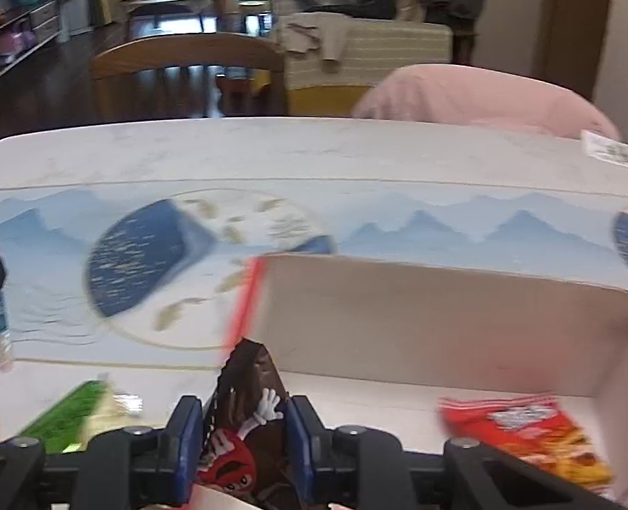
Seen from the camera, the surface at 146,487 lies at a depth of 9.0cm.
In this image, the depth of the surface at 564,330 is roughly 33.7cm.
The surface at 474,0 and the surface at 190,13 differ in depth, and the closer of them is the surface at 474,0.
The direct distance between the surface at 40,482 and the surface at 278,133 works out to 67.8cm.
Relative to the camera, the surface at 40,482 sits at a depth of 7.7cm.
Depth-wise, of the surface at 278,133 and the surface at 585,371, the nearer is the surface at 585,371.
